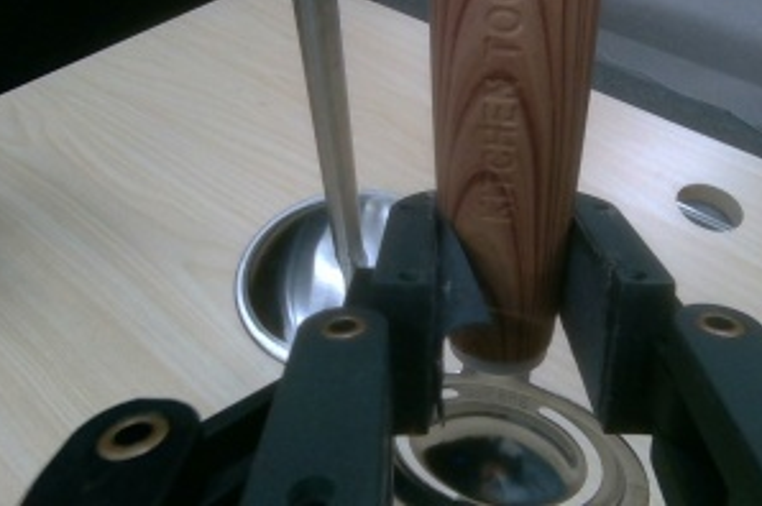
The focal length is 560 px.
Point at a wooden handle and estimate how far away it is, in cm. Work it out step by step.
Position in the image: (517, 95)
Edge pixels: (435, 127), (584, 127)
Size in the image = 584 - 435 = 149 px
Physical size: about 2.3 cm
Depth = focal length * physical size / size in the image = 560 * 2.3 / 149 = 8.6 cm
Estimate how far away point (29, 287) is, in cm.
34.7
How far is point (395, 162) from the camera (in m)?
0.432
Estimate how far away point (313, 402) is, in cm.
5.7
